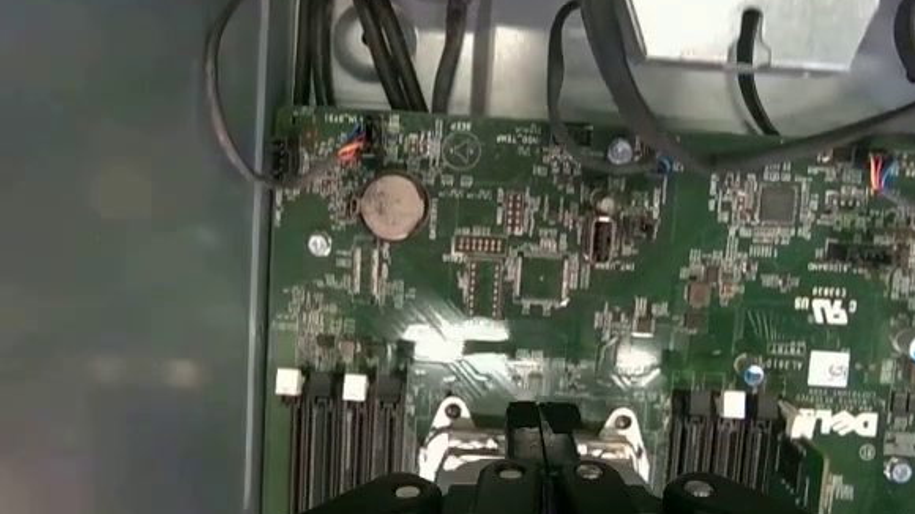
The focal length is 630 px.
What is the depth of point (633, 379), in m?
0.209
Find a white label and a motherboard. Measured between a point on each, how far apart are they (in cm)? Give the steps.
White label: at (829, 366), depth ≈ 20.8 cm
Motherboard: at (786, 331), depth ≈ 20.7 cm
Gap across the image ≈ 1.9 cm
Depth gap = 20.8 - 20.7 = 0.1 cm
Distance = √(gap across the image² + depth gap²) = √(1.9² + 0.1²) = 1.9 cm
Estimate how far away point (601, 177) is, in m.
0.205
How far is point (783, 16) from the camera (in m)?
0.118
